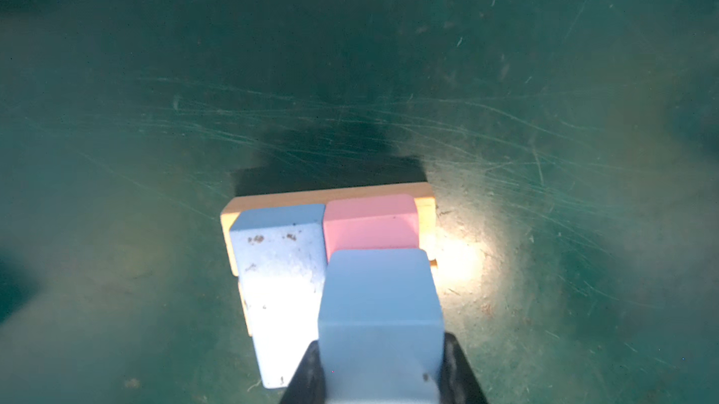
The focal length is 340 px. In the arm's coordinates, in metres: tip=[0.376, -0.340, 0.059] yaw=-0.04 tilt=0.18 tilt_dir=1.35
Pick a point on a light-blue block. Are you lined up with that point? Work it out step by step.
Light-blue block: pixel (380, 315)
Spot straight below the gripper: (373, 352)
Error right in the image ≈ 0.001 m
Error up in the image ≈ 0.019 m
Image right, in the arm's axes = (cos(yaw), sin(yaw)) = (cos(-0.04), sin(-0.04)) = (0.999, -0.040)
Image up, in the arm's axes = (-sin(yaw), cos(yaw)) = (0.040, 0.999)
Move = error right · image right + error up · image up = 0.001 · (0.999, -0.040) + 0.019 · (0.040, 0.999) = (0.002, 0.019) m
Goal = tip + move = (0.376, -0.340) + (0.002, 0.019) = (0.378, -0.321) m
Length of the move = √(0.002² + 0.019²) = 0.019 m
Lined up (within 0.02 m)? 0.019 < 0.02, so yes
